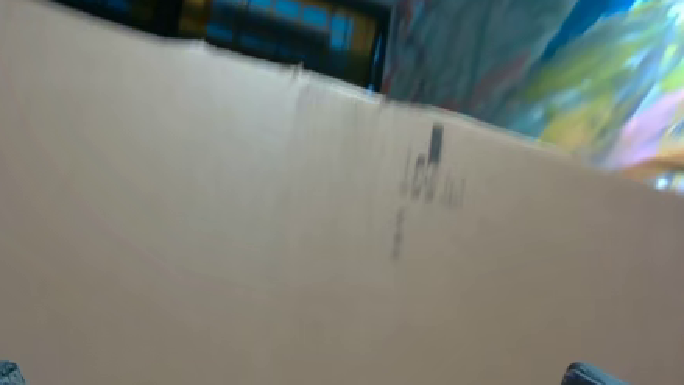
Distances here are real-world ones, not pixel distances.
[INFO] spatial distance the point at x=620, y=97 to the point at x=162, y=19: 2.4 m
[INFO] camera range to the point at x=620, y=97: 1.8 m
[INFO] the point at x=399, y=42 z distance from camera: 3.3 m
[INFO] excess range of the point at x=162, y=19 relative to the point at x=2, y=248: 2.4 m
[INFO] the point at x=187, y=236 observed depth: 0.7 m
[INFO] estimated 3D distance, the point at x=91, y=166 to the point at x=399, y=42: 3.0 m
[INFO] depth reading for the point at x=91, y=166: 0.6 m
[INFO] range to the point at x=522, y=106: 2.2 m
